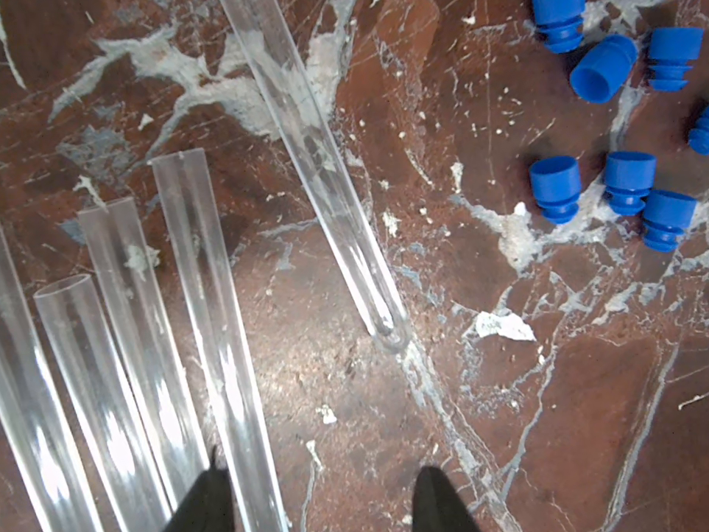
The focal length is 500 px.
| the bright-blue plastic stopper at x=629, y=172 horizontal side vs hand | Right |
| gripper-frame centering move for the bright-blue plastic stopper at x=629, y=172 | 111 millimetres right, 21 millimetres up |
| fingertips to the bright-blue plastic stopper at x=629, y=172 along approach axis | 102 millimetres |
